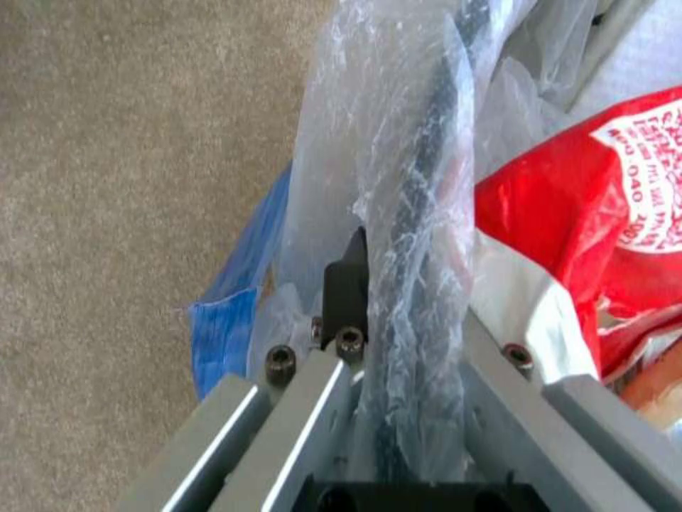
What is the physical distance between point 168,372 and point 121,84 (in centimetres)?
22.5

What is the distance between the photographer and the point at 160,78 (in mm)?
362

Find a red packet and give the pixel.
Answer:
(569,227)

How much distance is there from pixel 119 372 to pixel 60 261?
0.097 metres

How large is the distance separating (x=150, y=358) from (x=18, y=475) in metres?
0.127

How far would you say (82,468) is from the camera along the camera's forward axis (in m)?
0.319

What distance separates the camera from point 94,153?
34.0 cm

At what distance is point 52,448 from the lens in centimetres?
31.4

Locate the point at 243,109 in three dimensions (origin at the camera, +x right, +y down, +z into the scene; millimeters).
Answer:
(-106, -123, 383)

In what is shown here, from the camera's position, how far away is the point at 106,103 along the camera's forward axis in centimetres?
34.6

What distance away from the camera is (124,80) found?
0.353 metres

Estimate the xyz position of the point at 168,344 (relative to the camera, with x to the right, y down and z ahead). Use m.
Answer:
(-0.172, 0.065, 0.347)

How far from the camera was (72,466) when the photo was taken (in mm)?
317

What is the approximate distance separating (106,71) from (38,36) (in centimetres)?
6.2

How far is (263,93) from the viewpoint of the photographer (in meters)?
0.390
